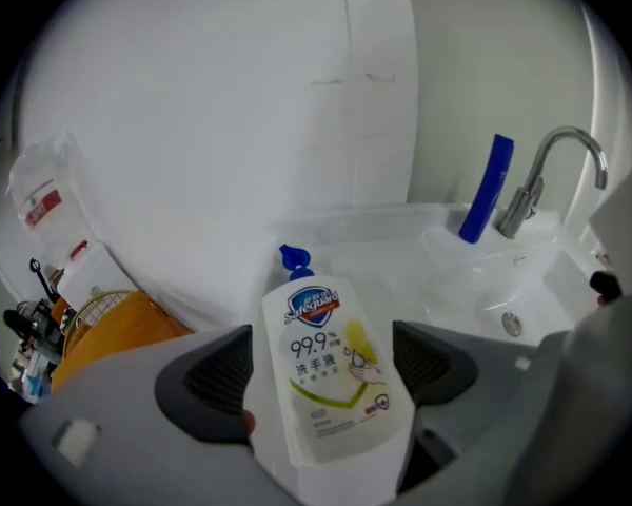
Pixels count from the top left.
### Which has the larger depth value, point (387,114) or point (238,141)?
Point (238,141)

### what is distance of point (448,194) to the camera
35.7 centimetres

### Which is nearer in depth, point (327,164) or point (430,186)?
Point (327,164)

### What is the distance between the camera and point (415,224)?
24.0 centimetres

